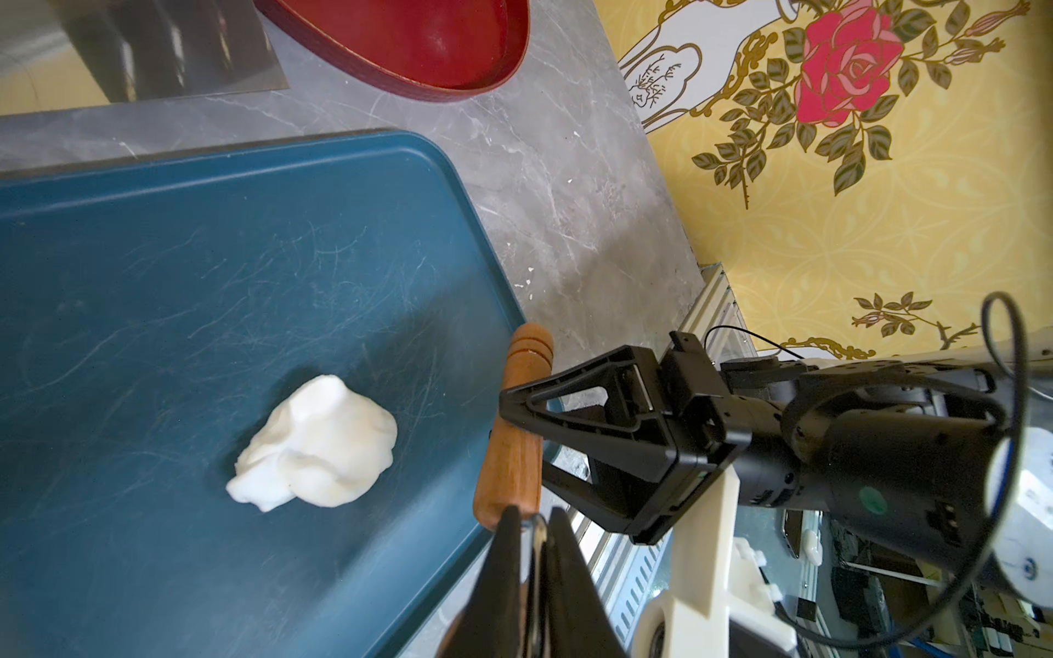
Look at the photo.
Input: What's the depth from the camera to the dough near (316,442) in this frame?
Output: Looks like 19.2 cm.
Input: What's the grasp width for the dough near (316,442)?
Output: Approximately 6.0 cm.
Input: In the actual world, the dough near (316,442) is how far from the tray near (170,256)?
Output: ~11.2 cm
